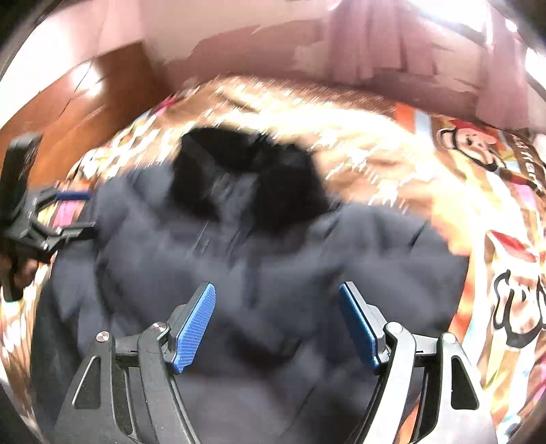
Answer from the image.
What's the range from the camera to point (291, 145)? Approx. 0.236 meters
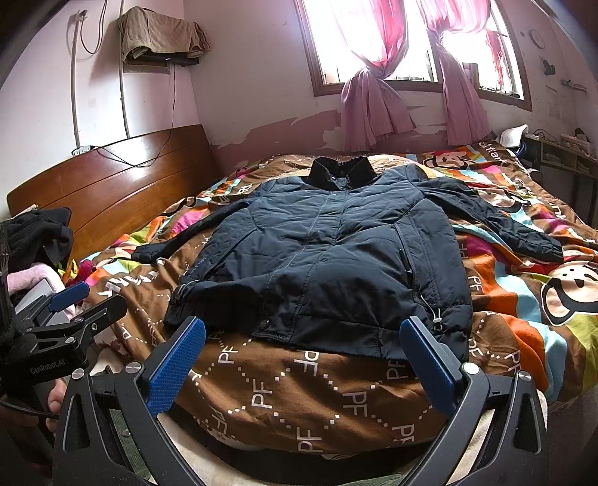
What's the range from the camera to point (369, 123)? Approx. 1.210 meters
